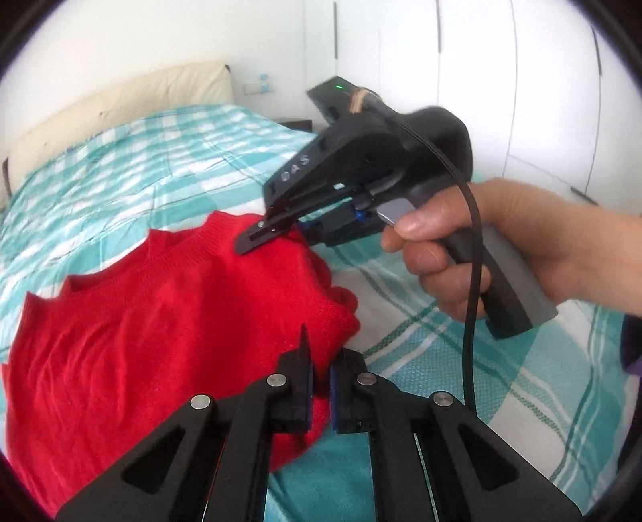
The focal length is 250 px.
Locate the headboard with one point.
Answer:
[120, 100]

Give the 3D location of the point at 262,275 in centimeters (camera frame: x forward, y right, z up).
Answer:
(18.8, -4.3, -0.7)

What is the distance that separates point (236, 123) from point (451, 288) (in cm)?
124.5

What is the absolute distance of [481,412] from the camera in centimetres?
11.3

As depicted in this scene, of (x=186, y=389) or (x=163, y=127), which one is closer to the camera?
(x=186, y=389)

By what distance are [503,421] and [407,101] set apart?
4.615ft

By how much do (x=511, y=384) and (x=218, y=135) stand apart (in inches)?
45.88

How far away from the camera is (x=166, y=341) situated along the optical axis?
0.487 feet

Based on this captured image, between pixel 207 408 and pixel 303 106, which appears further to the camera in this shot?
pixel 303 106

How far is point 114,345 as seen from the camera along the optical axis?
14.0 cm

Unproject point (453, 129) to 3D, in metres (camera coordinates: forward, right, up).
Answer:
(0.108, 0.076, 0.077)

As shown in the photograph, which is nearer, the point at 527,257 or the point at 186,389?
the point at 527,257

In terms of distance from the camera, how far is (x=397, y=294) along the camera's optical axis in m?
0.207

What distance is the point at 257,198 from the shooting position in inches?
13.24

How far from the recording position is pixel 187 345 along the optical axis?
0.470ft

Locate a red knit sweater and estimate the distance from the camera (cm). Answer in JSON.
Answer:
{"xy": [161, 321], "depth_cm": 16.2}

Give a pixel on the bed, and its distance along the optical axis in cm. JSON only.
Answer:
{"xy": [120, 169], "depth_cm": 70.5}

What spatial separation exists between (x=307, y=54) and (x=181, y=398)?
2200mm

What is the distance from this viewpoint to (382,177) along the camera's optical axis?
5.28 inches

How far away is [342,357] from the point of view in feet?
0.323
